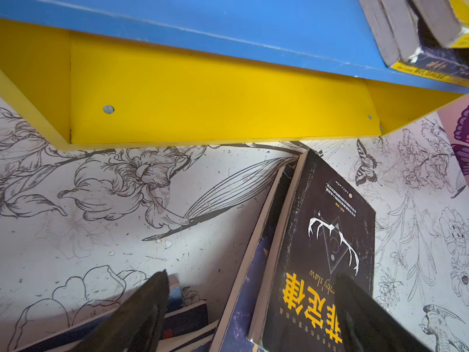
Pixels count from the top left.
Q: Would choosing the dark portrait book at <323, 245> be an error if the request was for whichever of the dark portrait book at <323, 245> and the yellow book at <465, 23> is further left in the image?
Options: yes | no
A: no
Q: Would a robot be mistaken if it reported that the yellow book at <465, 23> appears right of the dark portrait book at <323, 245> in the camera image?
Options: no | yes
A: no
